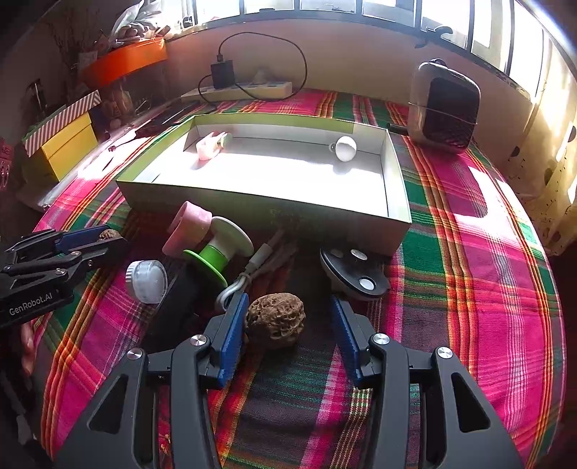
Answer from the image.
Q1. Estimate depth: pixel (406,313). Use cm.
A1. I'd say 12.0 cm.

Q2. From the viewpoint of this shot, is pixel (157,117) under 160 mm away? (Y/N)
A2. N

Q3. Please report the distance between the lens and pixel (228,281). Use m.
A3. It's about 0.138 m away.

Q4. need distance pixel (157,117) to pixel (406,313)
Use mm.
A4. Looks like 501 mm.

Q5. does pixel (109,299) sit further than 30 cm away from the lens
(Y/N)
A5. N

